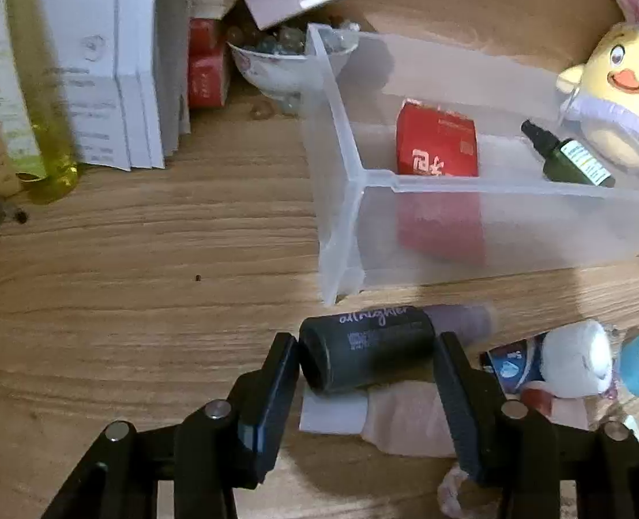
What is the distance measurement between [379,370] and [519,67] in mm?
262

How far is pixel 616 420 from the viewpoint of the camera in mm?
130

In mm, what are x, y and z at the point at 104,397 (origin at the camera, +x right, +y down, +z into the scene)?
(-98, 60, 129)

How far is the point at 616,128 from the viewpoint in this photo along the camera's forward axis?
0.213 meters

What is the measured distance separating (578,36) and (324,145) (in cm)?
39.8

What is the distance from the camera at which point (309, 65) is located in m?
0.196

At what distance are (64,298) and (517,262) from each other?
0.249m

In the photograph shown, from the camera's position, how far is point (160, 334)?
0.150 m

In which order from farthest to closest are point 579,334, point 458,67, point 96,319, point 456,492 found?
point 458,67, point 96,319, point 579,334, point 456,492

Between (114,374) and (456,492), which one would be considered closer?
(456,492)

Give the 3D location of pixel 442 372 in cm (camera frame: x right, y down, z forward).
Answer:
(3.6, 3.4, 9.8)

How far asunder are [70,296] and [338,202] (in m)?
0.149

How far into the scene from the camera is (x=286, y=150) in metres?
0.236

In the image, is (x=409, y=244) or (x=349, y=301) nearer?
(x=409, y=244)

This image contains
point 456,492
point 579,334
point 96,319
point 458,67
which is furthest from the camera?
point 458,67

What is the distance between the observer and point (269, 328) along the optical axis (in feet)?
0.518

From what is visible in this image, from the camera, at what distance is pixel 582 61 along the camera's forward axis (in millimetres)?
310

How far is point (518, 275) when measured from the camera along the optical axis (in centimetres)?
18.8

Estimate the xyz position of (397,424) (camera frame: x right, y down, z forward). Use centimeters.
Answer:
(2.8, 6.3, 12.2)

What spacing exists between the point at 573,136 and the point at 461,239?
0.784 feet

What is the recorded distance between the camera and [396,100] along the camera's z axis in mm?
247

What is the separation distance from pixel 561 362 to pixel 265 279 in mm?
147

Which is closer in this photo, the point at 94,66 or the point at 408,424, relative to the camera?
the point at 408,424
